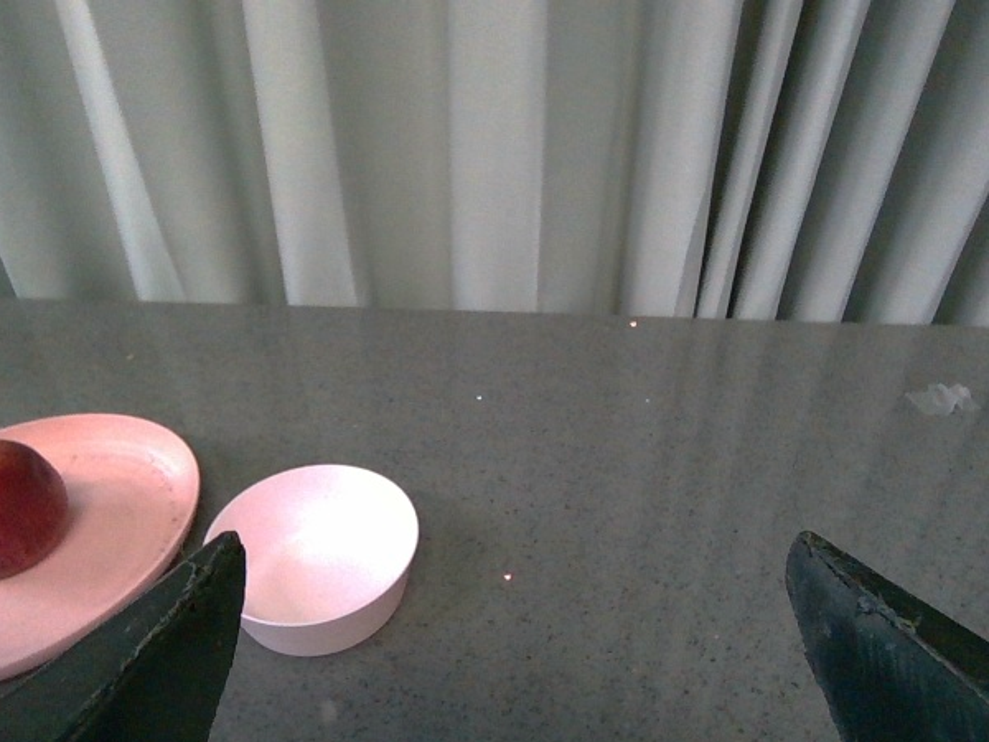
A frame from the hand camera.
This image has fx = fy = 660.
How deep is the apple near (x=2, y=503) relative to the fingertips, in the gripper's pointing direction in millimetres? About 220 millimeters.
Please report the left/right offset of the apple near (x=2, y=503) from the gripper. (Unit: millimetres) Left: 274 millimeters.
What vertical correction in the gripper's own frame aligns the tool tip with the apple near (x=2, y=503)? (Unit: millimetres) Down: 169 millimeters.
